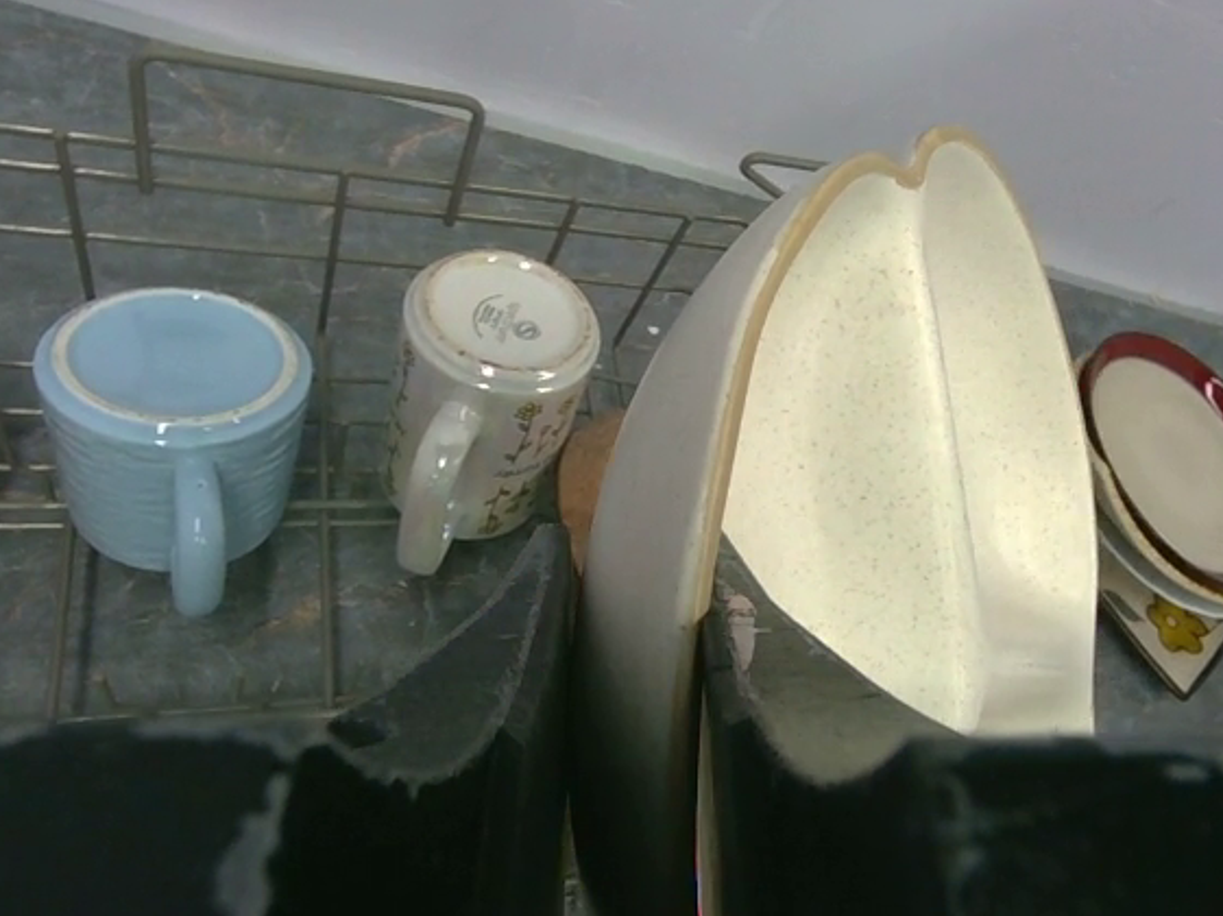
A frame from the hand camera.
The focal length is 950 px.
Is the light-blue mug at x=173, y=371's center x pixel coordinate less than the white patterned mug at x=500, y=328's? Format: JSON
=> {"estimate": "yes"}
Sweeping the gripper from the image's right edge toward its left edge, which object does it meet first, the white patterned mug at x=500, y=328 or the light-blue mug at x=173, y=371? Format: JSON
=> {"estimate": "the white patterned mug"}
